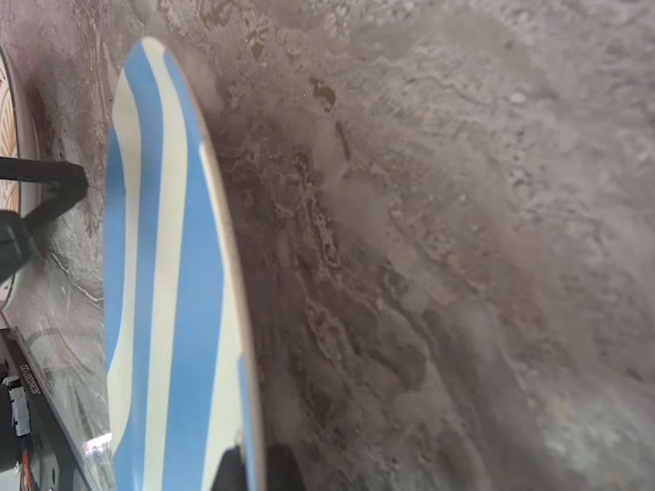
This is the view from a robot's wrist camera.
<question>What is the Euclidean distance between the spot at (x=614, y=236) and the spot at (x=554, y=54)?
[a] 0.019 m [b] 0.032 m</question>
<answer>b</answer>
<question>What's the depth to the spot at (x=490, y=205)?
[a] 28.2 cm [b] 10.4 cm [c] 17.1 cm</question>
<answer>b</answer>
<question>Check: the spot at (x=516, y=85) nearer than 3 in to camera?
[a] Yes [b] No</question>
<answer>b</answer>
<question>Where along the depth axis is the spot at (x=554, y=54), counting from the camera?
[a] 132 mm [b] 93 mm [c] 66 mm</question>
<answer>b</answer>
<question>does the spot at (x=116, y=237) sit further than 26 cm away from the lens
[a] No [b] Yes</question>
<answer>a</answer>
